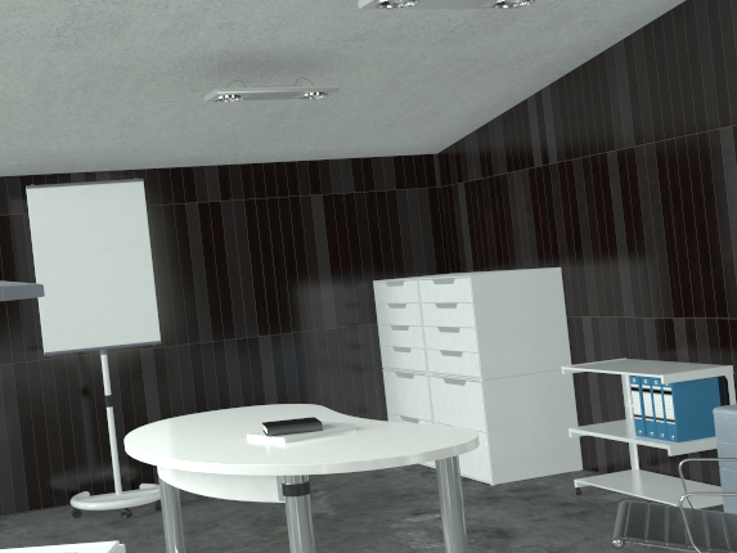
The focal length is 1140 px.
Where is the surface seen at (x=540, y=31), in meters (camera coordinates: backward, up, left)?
(-5.57, 1.18, -0.83)

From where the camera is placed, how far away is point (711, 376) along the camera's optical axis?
535 centimetres

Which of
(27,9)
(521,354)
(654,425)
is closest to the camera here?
(27,9)

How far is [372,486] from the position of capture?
6608mm

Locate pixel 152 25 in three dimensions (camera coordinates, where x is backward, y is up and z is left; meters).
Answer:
(-4.66, 1.04, 0.89)

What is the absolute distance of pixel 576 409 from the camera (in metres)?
6.61

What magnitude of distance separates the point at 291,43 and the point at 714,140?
200 centimetres

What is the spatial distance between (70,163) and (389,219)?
2.17 metres

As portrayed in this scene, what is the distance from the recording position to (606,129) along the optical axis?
6092 millimetres

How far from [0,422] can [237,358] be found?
4.90 feet

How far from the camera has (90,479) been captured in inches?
267

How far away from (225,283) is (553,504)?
8.24 ft

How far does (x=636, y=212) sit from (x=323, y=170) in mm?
2265

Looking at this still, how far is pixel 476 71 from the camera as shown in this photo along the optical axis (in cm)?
605

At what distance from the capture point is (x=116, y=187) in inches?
254

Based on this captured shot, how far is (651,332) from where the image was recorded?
19.4ft

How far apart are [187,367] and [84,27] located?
292 centimetres

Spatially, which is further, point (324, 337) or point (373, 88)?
point (324, 337)

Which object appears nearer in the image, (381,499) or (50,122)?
(50,122)

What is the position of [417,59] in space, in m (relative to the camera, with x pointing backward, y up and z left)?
(-5.69, 1.08, -0.24)

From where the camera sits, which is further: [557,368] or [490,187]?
[490,187]

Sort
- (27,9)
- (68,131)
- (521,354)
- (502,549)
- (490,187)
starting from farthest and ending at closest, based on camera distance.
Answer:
(490,187)
(521,354)
(68,131)
(502,549)
(27,9)

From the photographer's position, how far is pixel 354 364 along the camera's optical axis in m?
7.49
